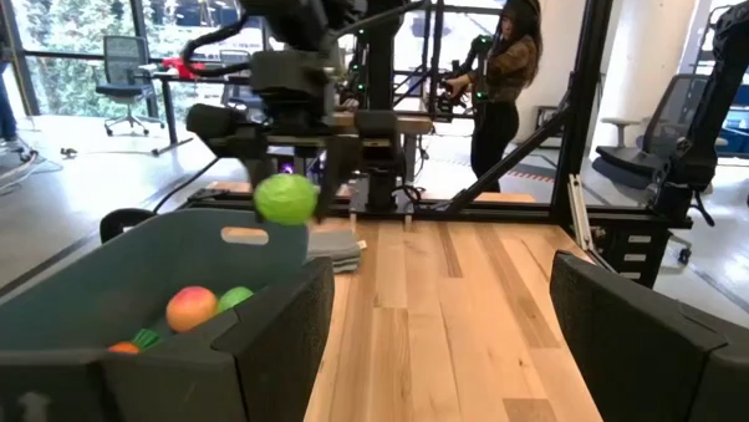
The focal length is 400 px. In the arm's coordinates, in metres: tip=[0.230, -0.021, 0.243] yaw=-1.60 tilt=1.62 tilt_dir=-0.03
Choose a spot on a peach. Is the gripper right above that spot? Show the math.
Peach: pixel (190, 309)
Going straight down, the gripper lands: below the picture
Offset right in the picture ≈ -0.222 m
Offset up in the picture ≈ 0.277 m
Picture right, in the arm's axes = (cos(yaw), sin(yaw)) = (cos(-1.60), sin(-1.60)) = (-0.029, -1.000)
Picture up, in the arm's axes = (-sin(yaw), cos(yaw)) = (1.000, -0.029)
Move = offset right * picture right + offset up * picture up = -0.222 * (-0.029, -1.000) + 0.277 * (1.000, -0.029) = (0.283, 0.214) m
Target = tip + move = (0.230, -0.021) + (0.283, 0.214) = (0.513, 0.193) m
Length of the move = sqrt(0.283^2 + 0.214^2) = 0.355 m
Lined up (within 0.02 m)? 0.355 >= 0.02, so no
